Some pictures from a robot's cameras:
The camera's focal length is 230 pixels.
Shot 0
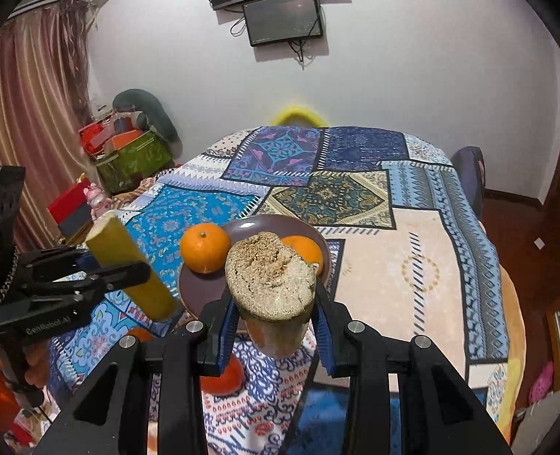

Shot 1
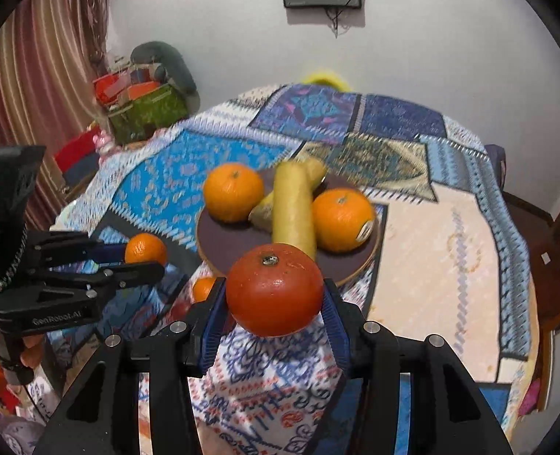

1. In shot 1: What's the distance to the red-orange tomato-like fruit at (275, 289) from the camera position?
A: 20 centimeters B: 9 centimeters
B: 9 centimeters
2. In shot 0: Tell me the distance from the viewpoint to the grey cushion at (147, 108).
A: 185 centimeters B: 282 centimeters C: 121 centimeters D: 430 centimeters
C: 121 centimeters
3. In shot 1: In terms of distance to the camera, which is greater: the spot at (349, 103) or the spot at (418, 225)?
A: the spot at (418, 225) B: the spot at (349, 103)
B: the spot at (349, 103)
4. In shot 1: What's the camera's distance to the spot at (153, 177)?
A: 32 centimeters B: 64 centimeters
A: 32 centimeters
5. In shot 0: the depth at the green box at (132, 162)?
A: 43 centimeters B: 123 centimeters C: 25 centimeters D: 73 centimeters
B: 123 centimeters
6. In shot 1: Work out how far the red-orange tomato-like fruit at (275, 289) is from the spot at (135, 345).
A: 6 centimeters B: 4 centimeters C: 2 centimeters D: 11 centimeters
A: 6 centimeters
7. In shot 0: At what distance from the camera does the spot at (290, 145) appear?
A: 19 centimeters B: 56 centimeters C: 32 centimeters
B: 56 centimeters
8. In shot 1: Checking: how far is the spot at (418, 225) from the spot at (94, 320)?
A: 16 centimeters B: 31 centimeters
B: 31 centimeters
